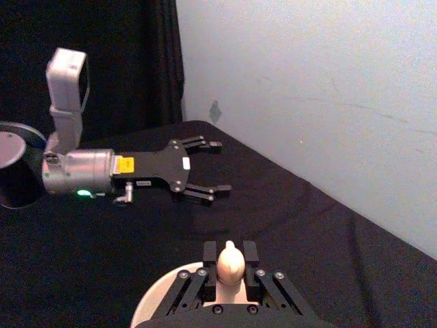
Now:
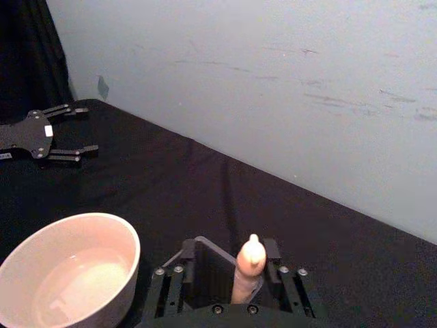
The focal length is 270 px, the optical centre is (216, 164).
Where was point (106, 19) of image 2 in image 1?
[235, 49]
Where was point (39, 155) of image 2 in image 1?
[177, 188]
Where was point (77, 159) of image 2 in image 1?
[211, 198]
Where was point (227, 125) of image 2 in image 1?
[358, 175]
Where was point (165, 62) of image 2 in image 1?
[293, 97]
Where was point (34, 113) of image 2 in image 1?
[174, 143]
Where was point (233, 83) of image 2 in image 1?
[380, 131]
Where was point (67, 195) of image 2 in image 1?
[181, 223]
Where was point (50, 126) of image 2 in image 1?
[187, 158]
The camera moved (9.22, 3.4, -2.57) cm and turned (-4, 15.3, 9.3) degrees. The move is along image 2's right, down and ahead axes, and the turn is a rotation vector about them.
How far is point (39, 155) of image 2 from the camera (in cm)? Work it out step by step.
In image 1: (177, 188)
Lens distortion: small
With the camera's turn undone = (177, 188) rotated by (4, -15.3, -9.3) degrees = (103, 183)
Parallax in x = 103 − 39 = 64 px
Pixels from centre = 103 − 216 = -113 px
Depth = (focal length × move right − pixels from centre × move ahead) ÷ parallax = (270 × 9.22 − (-113) × (-2.57)) ÷ 64 = (2489.4 − 290.41) ÷ 64 = 2198.99 ÷ 64 = 34.4 cm
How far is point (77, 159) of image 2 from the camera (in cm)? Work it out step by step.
In image 1: (211, 198)
Lens distortion: small
With the camera's turn undone = (211, 198) rotated by (4, -15.3, -9.3) degrees = (142, 186)
Parallax in x = 142 − 77 = 65 px
Pixels from centre = 142 − 216 = -74 px
Depth = (focal length × move right − pixels from centre × move ahead) ÷ parallax = (270 × 9.22 − (-74) × (-2.57)) ÷ 65 = (2489.4 − 190.18) ÷ 65 = 2299.22 ÷ 65 = 35.4 cm
